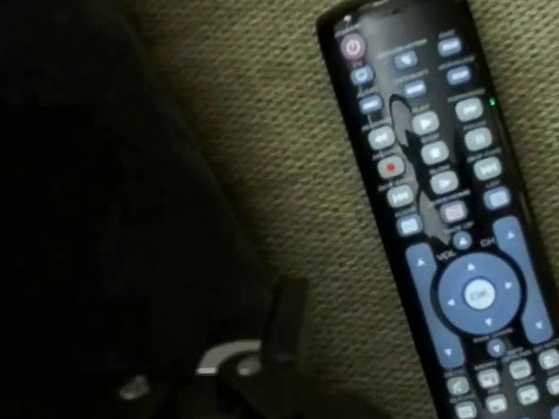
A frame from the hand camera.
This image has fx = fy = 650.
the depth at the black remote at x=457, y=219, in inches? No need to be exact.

7 inches

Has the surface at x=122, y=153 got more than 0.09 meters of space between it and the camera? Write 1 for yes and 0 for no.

1

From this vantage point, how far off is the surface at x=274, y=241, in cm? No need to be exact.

23 centimeters

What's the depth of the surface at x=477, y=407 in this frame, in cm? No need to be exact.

19 centimeters

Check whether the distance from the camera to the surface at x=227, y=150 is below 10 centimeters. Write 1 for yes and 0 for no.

0

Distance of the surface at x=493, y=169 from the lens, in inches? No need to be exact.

7 inches

